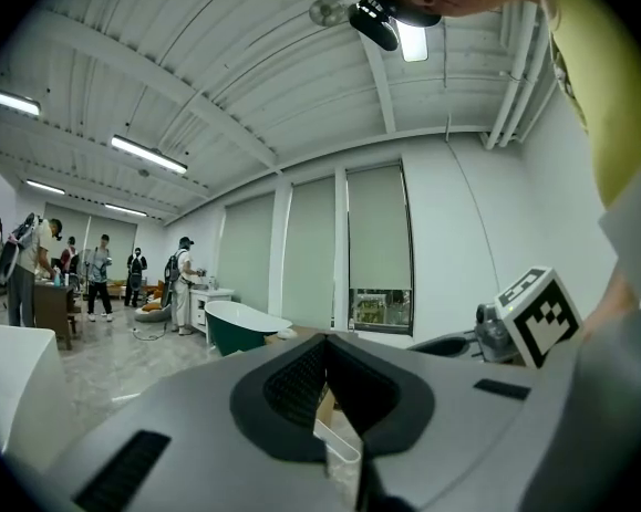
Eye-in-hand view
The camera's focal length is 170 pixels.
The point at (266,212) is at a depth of 2.69 m.
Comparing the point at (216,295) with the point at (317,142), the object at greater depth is the point at (216,295).
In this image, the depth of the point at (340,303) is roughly 1.87 m.
